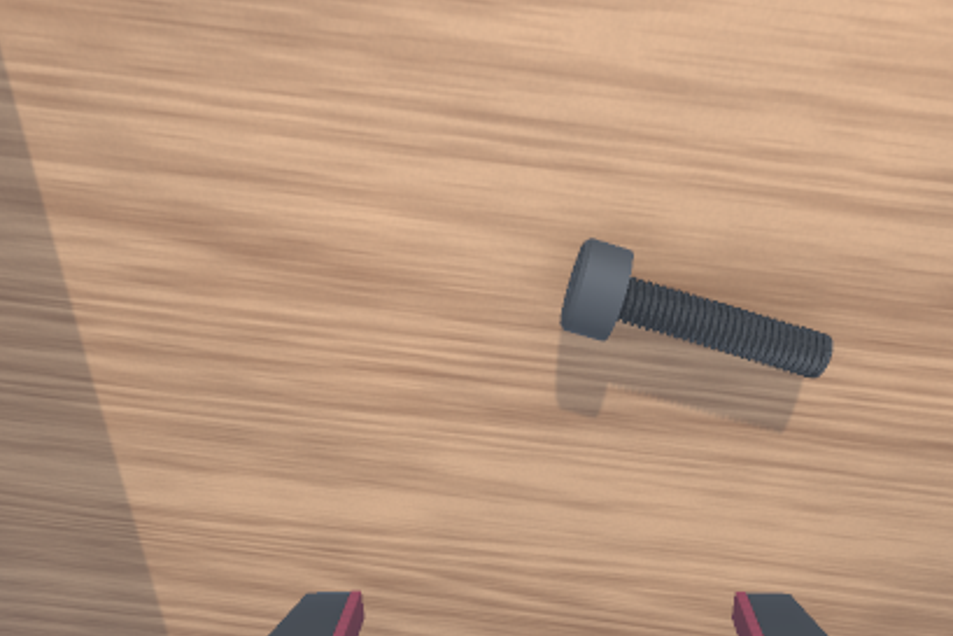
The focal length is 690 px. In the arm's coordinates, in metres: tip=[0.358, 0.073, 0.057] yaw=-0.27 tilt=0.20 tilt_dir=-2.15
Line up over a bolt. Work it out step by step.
Bolt: pixel (681, 315)
Going straight down, the gripper lands at: (558, 472)
Gap right in the picture ≈ 0.020 m
Gap up in the picture ≈ 0.042 m
Picture right, in the arm's axes = (cos(yaw), sin(yaw)) = (cos(-0.27), sin(-0.27)) = (0.964, -0.267)
Picture up, in the arm's axes = (-sin(yaw), cos(yaw)) = (0.267, 0.964)
Move = gap right × picture right + gap up × picture up = 0.020 × (0.964, -0.267) + 0.042 × (0.267, 0.964) = (0.030, 0.035) m
New position = tip + move = (0.358, 0.073) + (0.030, 0.035) = (0.388, 0.108) m
Length of the move = √(0.030² + 0.035²) = 0.046 m
Lined up already (within 0.02 m)? 0.046 ≥ 0.02, so no
